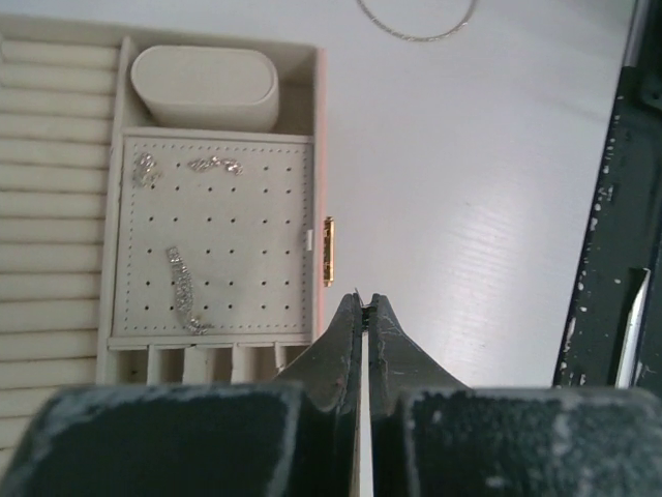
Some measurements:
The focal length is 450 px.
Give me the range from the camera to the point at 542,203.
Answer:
Somewhere near 338 millimeters.
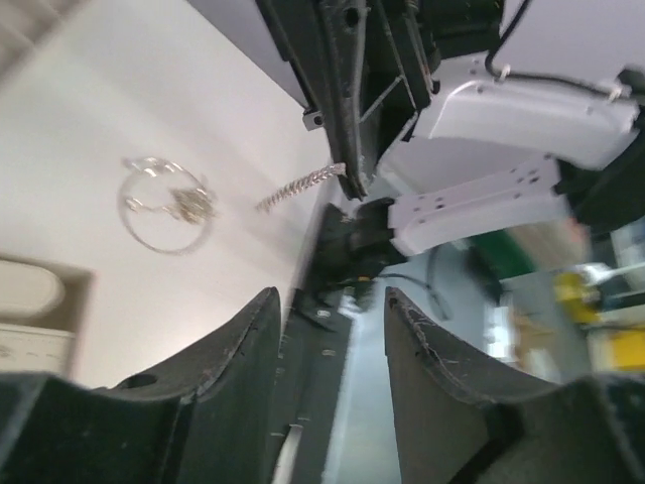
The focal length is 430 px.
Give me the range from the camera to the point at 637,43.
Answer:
Somewhere near 615 millimeters.
